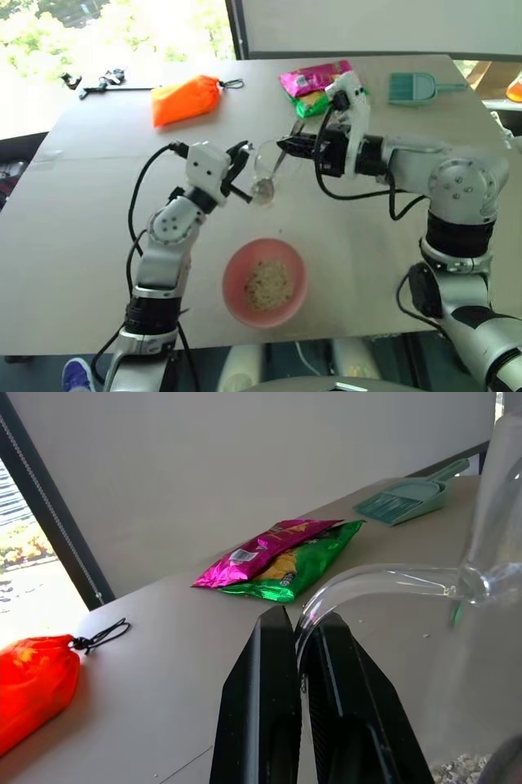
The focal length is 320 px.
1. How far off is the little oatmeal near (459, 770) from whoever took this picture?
roughly 0.162 m
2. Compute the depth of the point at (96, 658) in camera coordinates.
roughly 0.406 m
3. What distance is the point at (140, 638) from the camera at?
roughly 0.424 m
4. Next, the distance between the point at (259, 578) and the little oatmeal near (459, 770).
roughly 0.298 m
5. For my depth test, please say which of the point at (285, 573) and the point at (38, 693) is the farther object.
the point at (285, 573)
